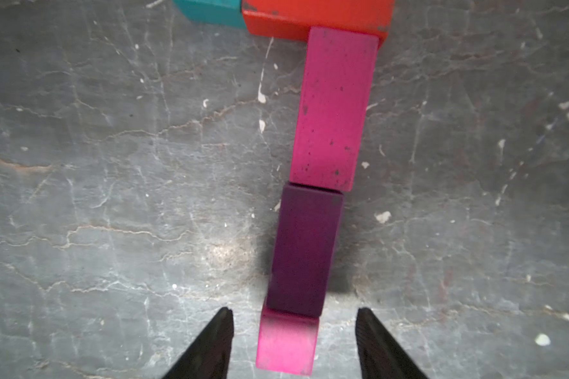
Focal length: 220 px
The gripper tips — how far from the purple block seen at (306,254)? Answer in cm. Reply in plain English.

The Euclidean distance from the gripper fingertips to the purple block seen at (306,254) is 2.5 centimetres.

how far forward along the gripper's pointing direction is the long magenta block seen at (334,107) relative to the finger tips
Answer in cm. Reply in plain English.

To be level with the long magenta block seen at (334,107), the gripper must still advance 3.5 centimetres.

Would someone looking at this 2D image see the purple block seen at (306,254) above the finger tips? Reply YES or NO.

YES.

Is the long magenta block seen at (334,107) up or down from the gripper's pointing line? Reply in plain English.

In the gripper's own frame, pointing straight at the long magenta block seen at (334,107) requires the gripper to move up.

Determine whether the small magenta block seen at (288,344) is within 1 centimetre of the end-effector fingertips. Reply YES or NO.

NO

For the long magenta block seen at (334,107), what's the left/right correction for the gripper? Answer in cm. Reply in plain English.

To be in line with the long magenta block seen at (334,107), the fingertips should slide 1.4 centimetres right.

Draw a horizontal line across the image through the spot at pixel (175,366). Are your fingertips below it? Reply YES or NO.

NO.

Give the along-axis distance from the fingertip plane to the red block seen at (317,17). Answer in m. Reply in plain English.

Counting only the direction the gripper points, the red block seen at (317,17) is ahead of the jaw tips by 0.043 metres.

